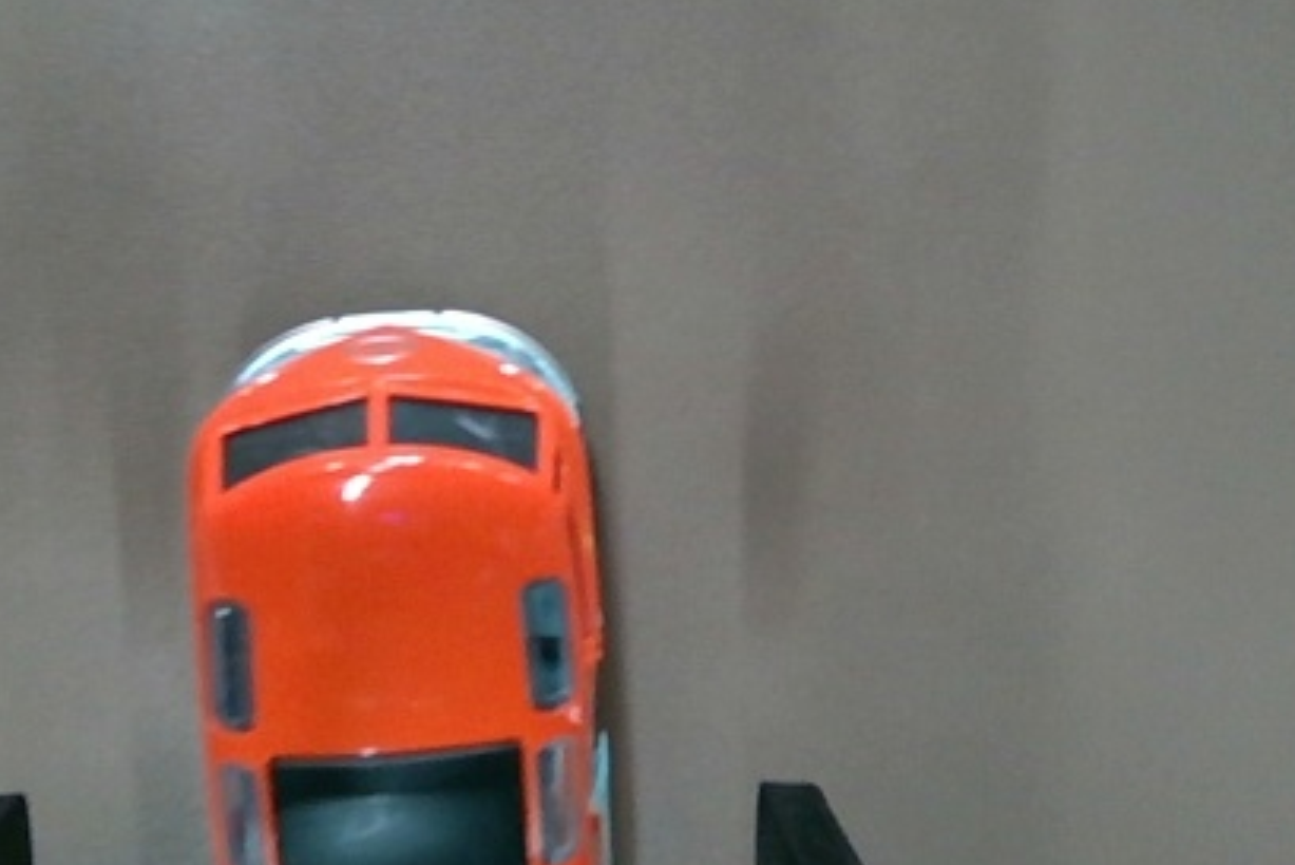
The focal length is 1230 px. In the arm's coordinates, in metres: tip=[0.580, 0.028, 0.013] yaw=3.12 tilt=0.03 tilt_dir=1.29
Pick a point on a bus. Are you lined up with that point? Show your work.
Bus: at (397, 720)
Spot straight below the gripper: (401, 813)
Error right in the picture ≈ 0.002 m
Error up in the picture ≈ 0.027 m
Picture right, in the arm's axes = (cos(yaw), sin(yaw)) = (cos(3.12), sin(3.12)) = (-1.000, 0.022)
Picture up, in the arm's axes = (-sin(yaw), cos(yaw)) = (-0.022, -1.000)
Move = error right · picture right + error up · picture up = 0.002 · (-1.000, 0.022) + 0.027 · (-0.022, -1.000) = (-0.003, -0.027) m
Goal = tip + move = (0.580, 0.028) + (-0.003, -0.027) = (0.577, 0.001) m
Length of the move = √((-0.003)² + (-0.027)²) = 0.027 m
Lined up (within 0.02 m)? 0.027 ≥ 0.02, so no
